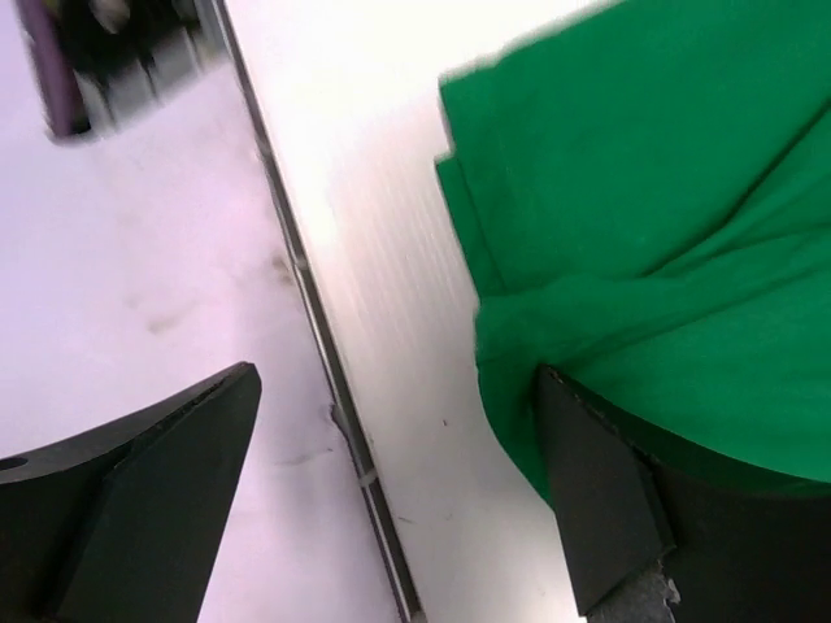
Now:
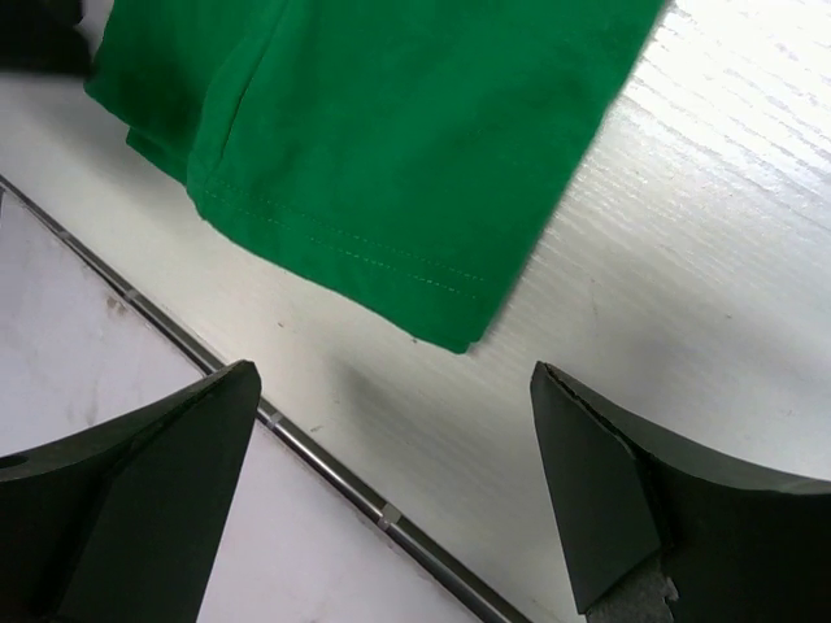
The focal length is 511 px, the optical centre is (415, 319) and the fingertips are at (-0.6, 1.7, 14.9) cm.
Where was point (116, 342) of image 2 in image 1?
[252, 296]
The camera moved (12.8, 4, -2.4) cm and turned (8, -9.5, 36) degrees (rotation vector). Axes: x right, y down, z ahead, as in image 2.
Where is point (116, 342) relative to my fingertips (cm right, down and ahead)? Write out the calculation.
In image 1: (252, 296)
Lens distortion: small
Corrected for the turn = (252, 296) rotated by (-8, 9.5, -36) degrees = (373, 436)
Disparity in x = 373 - 116 = 257 px
Pixels from centre = 373 - 415 = -42 px
Depth = (focal length * move right - pixels from centre * move ahead) / disparity = (511 * 12.8 - (-42) * (-2.4)) / 257 = (6540.8 - 100.8) / 257 = 6440 / 257 = 25.1 cm
Right of the camera ~ -14.9 cm
Down from the camera ~ 1.1 cm
From the fingertips = (right, down, depth) - fingertips = (-14.9, 1.1, 25.1) - (-0.6, 1.7, 14.9) = (-14.3, -0.6, 10.2) cm
Would the fingertips close on that exact spot? no
